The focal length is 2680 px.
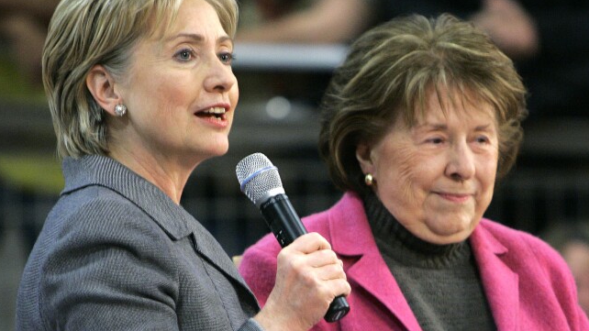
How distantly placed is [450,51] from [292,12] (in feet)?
16.1

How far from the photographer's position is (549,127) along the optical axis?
9.95 m

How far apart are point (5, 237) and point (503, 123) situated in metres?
4.09

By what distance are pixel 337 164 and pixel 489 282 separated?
45cm

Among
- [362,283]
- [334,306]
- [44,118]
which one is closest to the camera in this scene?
[334,306]

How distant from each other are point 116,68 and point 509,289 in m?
1.26

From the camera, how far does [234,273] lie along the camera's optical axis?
4966mm

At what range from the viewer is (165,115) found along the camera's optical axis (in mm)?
4783

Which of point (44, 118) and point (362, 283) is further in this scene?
point (44, 118)

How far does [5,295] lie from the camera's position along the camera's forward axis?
9577 mm

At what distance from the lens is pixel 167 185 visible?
4.99 m

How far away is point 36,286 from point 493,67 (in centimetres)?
146

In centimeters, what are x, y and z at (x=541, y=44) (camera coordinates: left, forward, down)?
(-92, 994, -45)

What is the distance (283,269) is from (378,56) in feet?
3.95

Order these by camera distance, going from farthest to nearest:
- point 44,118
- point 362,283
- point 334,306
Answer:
point 44,118 > point 362,283 > point 334,306

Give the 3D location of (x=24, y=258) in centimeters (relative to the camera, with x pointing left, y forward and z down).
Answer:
(95, 946, 33)

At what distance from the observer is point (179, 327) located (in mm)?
4533

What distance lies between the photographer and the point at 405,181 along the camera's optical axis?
18.5 ft

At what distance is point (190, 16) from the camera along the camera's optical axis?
4.90 m

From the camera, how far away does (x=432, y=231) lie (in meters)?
5.63

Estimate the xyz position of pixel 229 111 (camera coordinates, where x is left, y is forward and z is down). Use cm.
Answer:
(12, 492, -10)

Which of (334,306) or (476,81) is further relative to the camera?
(476,81)
